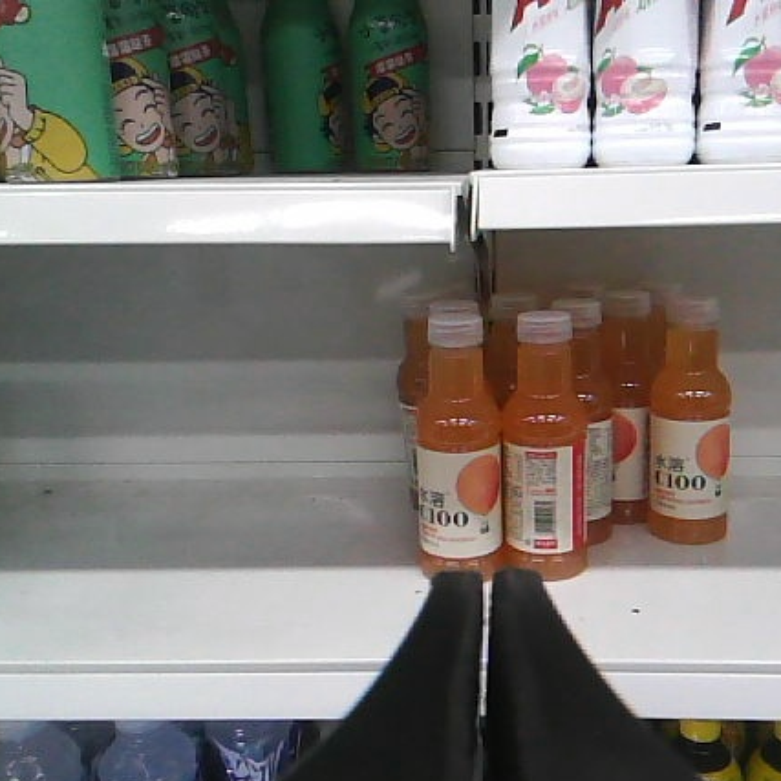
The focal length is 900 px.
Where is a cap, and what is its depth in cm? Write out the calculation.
Pixel: (538, 328)
Opposite edges: (518, 327), (571, 327)
Size in pixels = 571 - 518 = 53 px
Actual size ≈ 3.8 cm
Depth = focal length × actual size / size in pixels = 900 × 3.8 / 53 = 64.5 cm
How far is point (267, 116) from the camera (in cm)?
77.5
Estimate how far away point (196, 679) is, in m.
0.569
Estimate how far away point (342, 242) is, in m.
0.489
